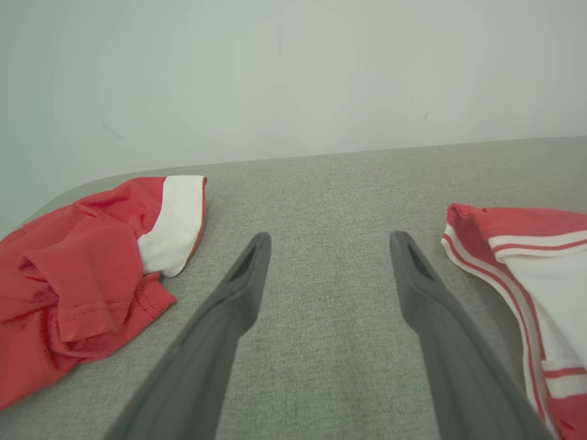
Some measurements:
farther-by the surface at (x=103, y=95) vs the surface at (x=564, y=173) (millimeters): 246
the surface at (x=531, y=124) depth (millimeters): 575
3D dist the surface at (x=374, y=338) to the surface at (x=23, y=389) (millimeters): 195
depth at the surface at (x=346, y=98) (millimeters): 553
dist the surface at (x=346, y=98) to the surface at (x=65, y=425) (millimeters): 560
